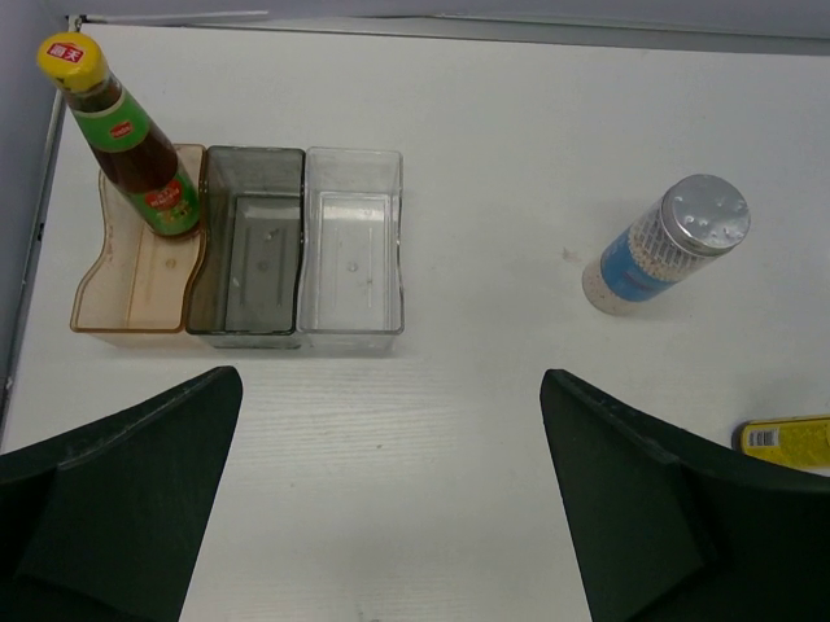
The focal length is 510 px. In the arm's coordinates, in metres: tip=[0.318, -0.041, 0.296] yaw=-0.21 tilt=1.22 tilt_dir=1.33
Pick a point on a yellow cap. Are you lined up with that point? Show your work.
Yellow cap: pixel (70, 57)
Going straight down, the gripper lands at: (367, 453)
Offset right in the image: about -0.176 m
Offset up in the image: about 0.193 m
Image right, in the arm's axes = (cos(yaw), sin(yaw)) = (cos(-0.21), sin(-0.21)) = (0.978, -0.208)
Image up, in the arm's axes = (-sin(yaw), cos(yaw)) = (0.208, 0.978)
Move = offset right * image right + offset up * image up = -0.176 * (0.978, -0.208) + 0.193 * (0.208, 0.978) = (-0.132, 0.225) m
New position = tip + move = (0.318, -0.041) + (-0.132, 0.225) = (0.186, 0.184) m
Length of the move = sqrt((-0.132)^2 + 0.225^2) = 0.261 m
Lined up (within 0.02 m)? 0.261 >= 0.02, so no
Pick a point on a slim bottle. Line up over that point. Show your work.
Slim bottle: pixel (134, 152)
Going straight down, the gripper lands at: (367, 453)
Offset right in the image: about -0.166 m
Offset up in the image: about 0.181 m
Image right, in the arm's axes = (cos(yaw), sin(yaw)) = (cos(-0.21), sin(-0.21)) = (0.978, -0.208)
Image up, in the arm's axes = (-sin(yaw), cos(yaw)) = (0.208, 0.978)
Move = offset right * image right + offset up * image up = -0.166 * (0.978, -0.208) + 0.181 * (0.208, 0.978) = (-0.125, 0.212) m
New position = tip + move = (0.318, -0.041) + (-0.125, 0.212) = (0.193, 0.171) m
Length of the move = sqrt((-0.125)^2 + 0.212^2) = 0.246 m
Lined up before the move (within 0.02 m)? 0.246 >= 0.02, so no
